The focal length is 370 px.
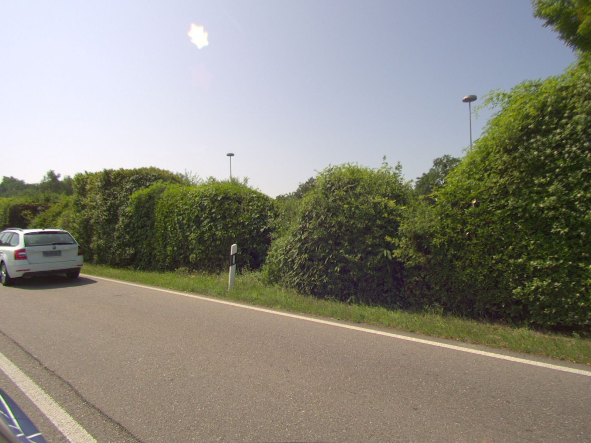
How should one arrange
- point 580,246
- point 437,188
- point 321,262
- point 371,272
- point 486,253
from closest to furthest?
1. point 580,246
2. point 486,253
3. point 437,188
4. point 371,272
5. point 321,262

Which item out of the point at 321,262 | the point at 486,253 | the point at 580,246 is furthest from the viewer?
the point at 321,262

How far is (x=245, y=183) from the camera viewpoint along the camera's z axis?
36.9ft

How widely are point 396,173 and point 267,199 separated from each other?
180 inches

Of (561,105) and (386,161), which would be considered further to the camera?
(386,161)

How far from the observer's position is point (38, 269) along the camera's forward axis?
28.5 feet

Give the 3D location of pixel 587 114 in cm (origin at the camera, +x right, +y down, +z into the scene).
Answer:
(341, -121, 429)

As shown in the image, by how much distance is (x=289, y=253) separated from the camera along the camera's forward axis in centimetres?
795

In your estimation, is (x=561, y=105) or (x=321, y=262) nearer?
(x=561, y=105)

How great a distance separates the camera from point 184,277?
405 inches

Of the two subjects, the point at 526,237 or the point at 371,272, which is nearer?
the point at 526,237

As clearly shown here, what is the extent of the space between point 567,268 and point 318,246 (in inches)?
150

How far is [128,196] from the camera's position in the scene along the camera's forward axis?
483 inches

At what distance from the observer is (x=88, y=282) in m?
10.1

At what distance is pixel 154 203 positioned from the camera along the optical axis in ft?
38.0

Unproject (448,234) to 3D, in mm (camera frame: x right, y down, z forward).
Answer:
(2295, 184, 5517)

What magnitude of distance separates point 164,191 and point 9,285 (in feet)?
15.3

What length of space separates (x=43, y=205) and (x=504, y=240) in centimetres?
2817

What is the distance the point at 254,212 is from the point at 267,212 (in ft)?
1.11

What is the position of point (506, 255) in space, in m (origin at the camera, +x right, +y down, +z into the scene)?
(2.86, 0.45, 4.99)

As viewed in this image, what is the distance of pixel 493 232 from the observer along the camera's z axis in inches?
202

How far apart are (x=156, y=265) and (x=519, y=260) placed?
9827 mm

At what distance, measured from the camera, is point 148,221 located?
38.3ft
